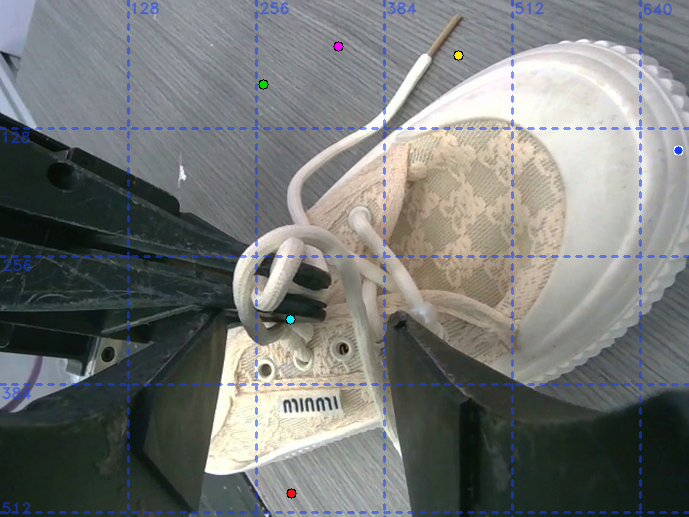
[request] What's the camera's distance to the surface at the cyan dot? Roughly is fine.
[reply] 15 cm
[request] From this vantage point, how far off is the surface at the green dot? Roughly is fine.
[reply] 26 cm
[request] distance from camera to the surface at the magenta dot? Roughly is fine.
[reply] 23 cm
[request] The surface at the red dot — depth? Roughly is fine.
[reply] 25 cm
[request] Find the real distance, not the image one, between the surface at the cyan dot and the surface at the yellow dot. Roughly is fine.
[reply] 13 cm
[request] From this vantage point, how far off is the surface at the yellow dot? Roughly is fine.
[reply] 19 cm
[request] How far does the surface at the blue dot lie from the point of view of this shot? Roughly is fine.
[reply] 12 cm
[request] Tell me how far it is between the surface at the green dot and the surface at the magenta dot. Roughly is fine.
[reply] 5 cm
